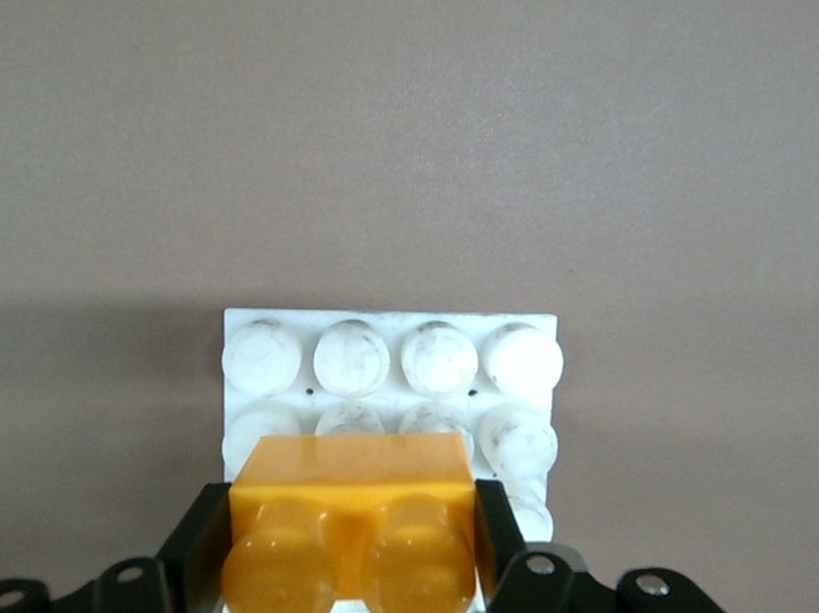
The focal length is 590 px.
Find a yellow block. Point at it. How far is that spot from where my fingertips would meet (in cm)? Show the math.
Where the fingertips would meet: pixel (354, 507), depth ≈ 16.4 cm
Yellow block: pixel (342, 517), depth ≈ 14.2 cm
Forward = object depth - fingertip depth = 14.2 - 16.4 = -2.2 cm
Right of the fingertips ≈ -0.2 cm
Down from the fingertips ≈ -0.6 cm
Total distance = √(forward² + right² + down²) = √((-2.2)² + (-0.2)² + (-0.6)²) = 2.3 cm
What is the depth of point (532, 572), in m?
0.110
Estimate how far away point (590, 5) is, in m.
0.223
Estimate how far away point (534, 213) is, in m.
0.228
